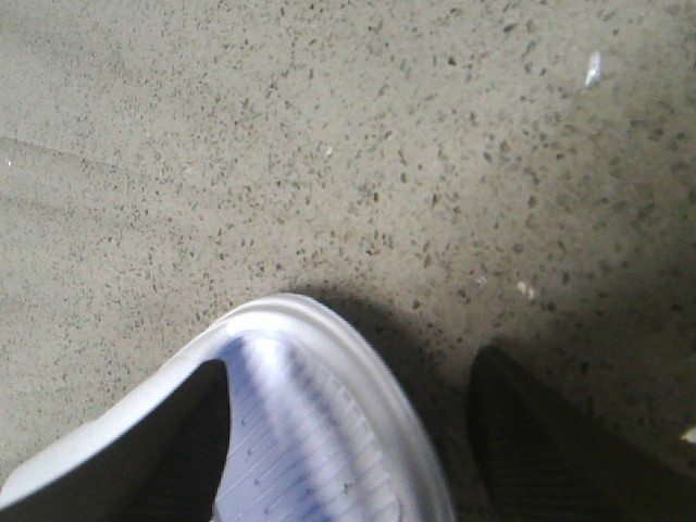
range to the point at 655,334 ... 10.9 cm
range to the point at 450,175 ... 14.4 cm
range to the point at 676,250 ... 10.9 cm
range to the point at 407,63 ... 15.7 cm
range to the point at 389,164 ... 15.7 cm
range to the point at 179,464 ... 8.3 cm
